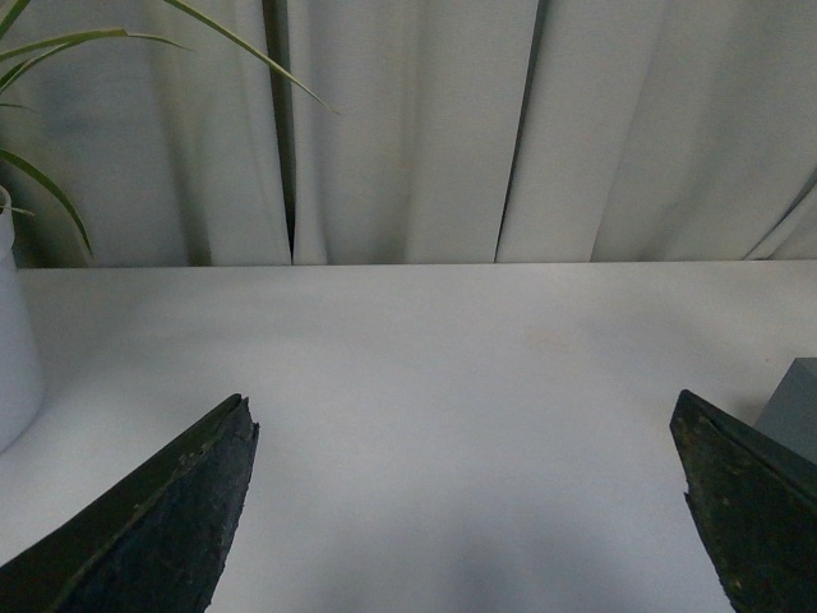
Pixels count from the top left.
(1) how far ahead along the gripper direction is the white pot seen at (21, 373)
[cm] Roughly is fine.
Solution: 17
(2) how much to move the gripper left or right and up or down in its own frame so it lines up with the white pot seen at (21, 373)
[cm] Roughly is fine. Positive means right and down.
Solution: (-25, 12)
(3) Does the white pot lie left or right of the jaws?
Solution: left
